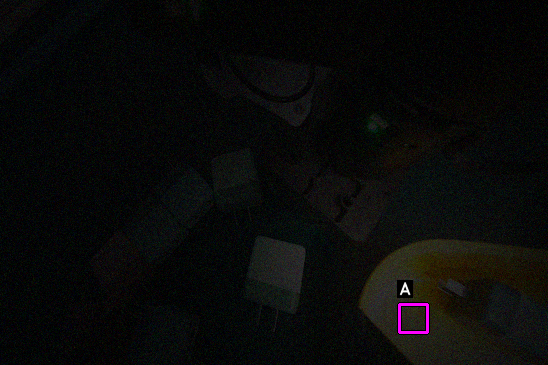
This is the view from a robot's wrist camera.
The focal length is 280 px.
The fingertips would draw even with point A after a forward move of 60 millimetres.
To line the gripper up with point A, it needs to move 124 millimetres to the right.
